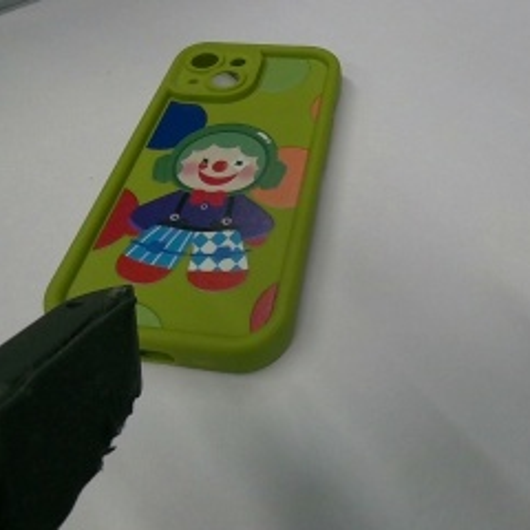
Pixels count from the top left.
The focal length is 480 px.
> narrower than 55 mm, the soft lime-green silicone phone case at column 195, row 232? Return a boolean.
False
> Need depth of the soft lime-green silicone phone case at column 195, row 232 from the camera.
0.157 m
